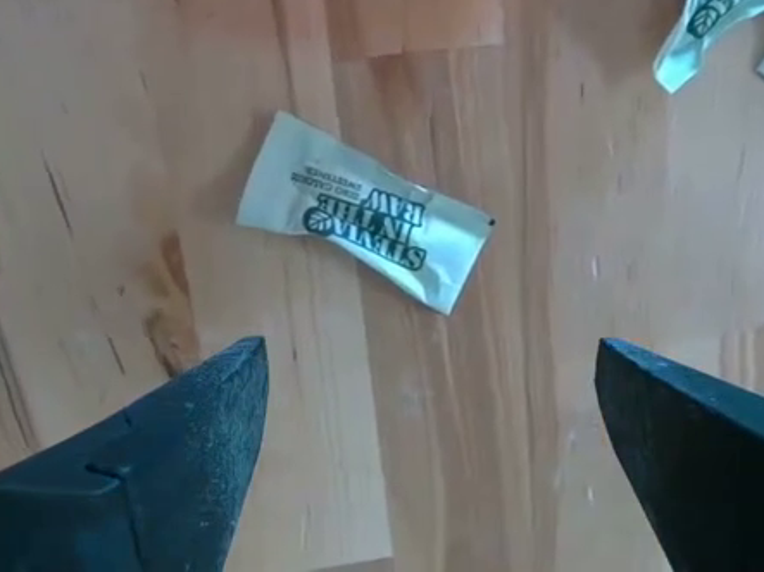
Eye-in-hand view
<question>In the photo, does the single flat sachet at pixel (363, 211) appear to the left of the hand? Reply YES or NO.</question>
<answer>YES.</answer>
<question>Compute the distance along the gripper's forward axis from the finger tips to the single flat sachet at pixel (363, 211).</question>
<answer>43 mm forward.</answer>
